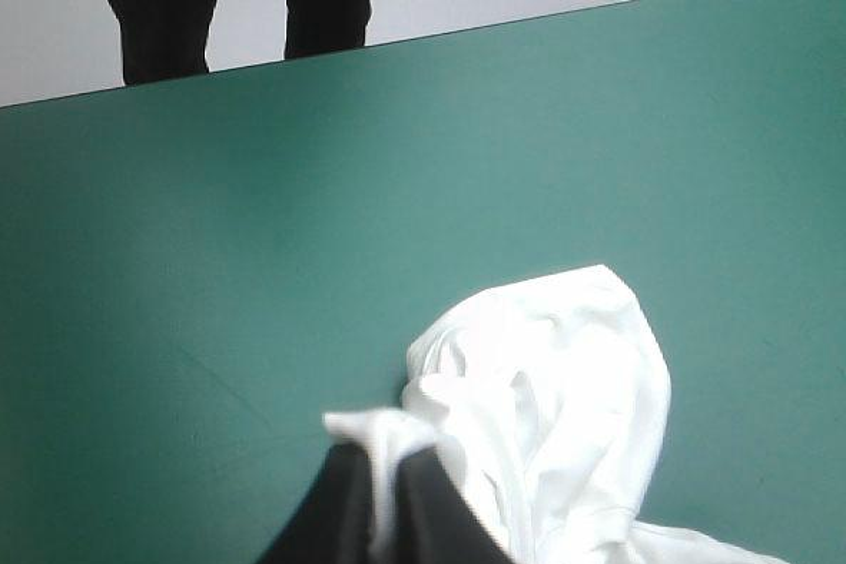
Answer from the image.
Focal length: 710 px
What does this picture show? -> A dark gripper holds part of a crumpled white piece of fabric on a green surface, with two dark shapes at the far edge.
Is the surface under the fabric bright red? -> No, it's green.
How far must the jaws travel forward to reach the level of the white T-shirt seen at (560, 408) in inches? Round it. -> 11
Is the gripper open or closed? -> Closed, pinching fabric.
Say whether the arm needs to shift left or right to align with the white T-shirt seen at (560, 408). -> right
